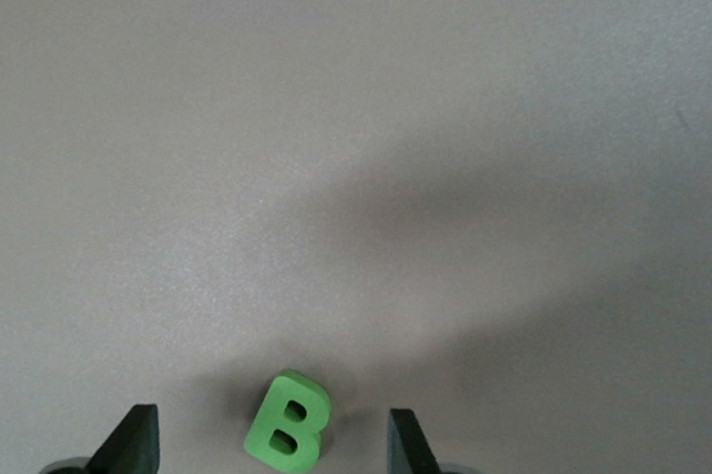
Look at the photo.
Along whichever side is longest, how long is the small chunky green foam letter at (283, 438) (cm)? 3.2 cm
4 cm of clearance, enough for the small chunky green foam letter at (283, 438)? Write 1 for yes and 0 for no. 1
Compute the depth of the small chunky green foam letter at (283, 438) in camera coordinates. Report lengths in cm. 17.5 cm
